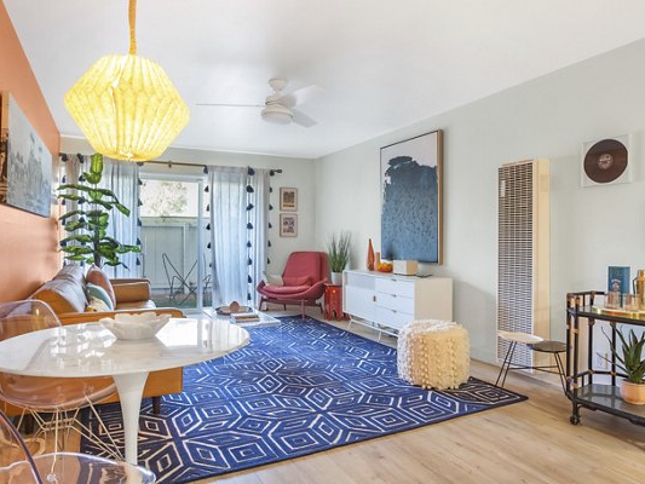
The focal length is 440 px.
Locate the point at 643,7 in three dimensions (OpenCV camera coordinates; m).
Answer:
(1.84, -1.34, 2.53)

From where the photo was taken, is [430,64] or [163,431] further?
[430,64]

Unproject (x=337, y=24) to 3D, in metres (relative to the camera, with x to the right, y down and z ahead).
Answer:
(0.09, -1.33, 2.71)

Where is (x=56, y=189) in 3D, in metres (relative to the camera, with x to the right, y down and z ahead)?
(-3.22, -0.64, 5.31)

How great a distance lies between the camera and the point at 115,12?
2575 mm

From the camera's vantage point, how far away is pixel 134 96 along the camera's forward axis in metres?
1.77

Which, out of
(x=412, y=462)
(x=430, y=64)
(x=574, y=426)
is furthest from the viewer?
(x=430, y=64)

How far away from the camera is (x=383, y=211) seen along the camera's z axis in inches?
220

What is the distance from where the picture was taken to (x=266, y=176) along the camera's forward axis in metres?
6.92

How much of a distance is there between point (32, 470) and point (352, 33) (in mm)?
2734

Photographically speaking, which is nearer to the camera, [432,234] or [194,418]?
[194,418]

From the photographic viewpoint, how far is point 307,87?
12.5ft

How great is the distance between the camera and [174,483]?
2.04 metres

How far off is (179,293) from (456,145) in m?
4.61

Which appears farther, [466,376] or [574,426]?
[466,376]

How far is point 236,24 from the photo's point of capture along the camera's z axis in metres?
2.71

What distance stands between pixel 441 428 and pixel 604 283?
5.31 feet

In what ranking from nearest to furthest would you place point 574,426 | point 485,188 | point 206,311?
point 574,426 < point 485,188 < point 206,311

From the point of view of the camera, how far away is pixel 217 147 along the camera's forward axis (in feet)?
21.2

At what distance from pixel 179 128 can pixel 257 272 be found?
4917mm

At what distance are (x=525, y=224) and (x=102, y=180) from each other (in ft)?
17.2

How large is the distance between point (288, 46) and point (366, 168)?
314cm

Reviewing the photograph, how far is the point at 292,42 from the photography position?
294 cm
